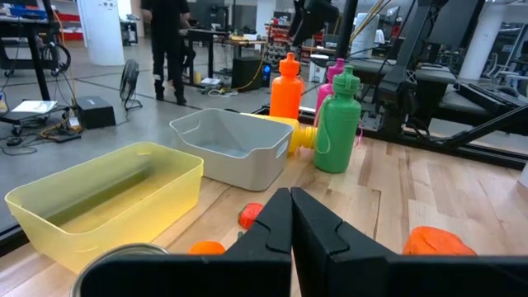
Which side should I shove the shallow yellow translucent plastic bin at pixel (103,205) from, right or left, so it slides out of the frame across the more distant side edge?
left
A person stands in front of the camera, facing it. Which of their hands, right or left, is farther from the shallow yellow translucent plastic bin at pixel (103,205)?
left
